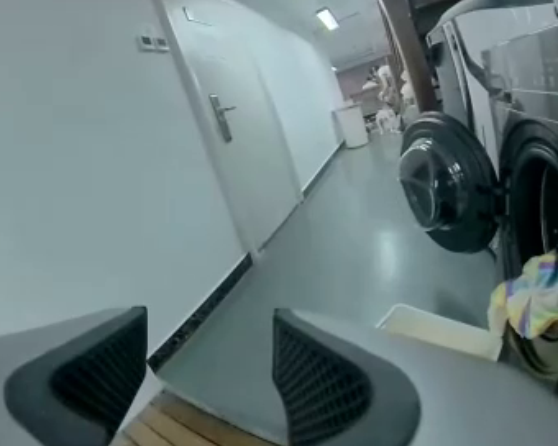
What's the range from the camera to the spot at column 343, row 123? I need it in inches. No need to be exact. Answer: Roughly 173 inches from the viewpoint.
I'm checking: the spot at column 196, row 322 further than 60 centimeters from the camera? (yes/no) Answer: yes
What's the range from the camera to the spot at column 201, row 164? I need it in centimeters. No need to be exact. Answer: Looks like 132 centimeters.
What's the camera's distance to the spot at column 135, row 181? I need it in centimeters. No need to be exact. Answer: It's about 93 centimeters away.
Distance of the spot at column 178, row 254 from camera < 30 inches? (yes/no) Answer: no
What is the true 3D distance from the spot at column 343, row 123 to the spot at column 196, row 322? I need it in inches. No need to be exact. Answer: About 168 inches, straight-line.
